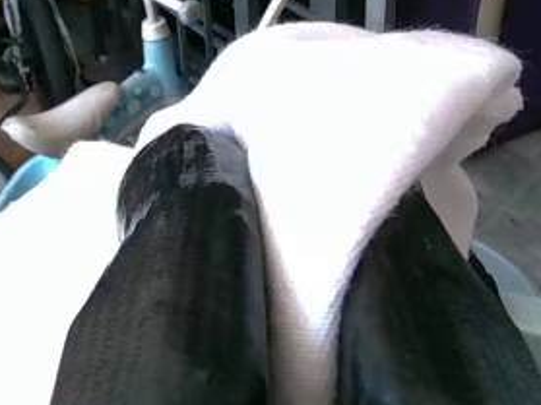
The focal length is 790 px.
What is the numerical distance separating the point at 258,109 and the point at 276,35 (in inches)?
0.54

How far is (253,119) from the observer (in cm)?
8.0

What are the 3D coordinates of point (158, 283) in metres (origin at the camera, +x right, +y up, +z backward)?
(-0.009, -0.006, -0.062)

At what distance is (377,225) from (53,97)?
1.405m

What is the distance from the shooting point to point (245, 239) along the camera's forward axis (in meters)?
0.066

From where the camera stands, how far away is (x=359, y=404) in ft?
0.202

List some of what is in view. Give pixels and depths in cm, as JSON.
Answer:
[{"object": "crumpled white cloth garment", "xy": [359, 99], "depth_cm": 7.5}]

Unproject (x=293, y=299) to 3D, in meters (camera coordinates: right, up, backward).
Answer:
(0.002, -0.008, -0.068)

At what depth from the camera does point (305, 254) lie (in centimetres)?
6.8

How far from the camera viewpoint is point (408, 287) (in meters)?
0.063

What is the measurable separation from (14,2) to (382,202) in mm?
1613

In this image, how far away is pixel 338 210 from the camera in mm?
69

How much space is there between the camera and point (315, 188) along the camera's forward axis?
7.1 cm

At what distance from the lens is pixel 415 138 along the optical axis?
0.072 metres
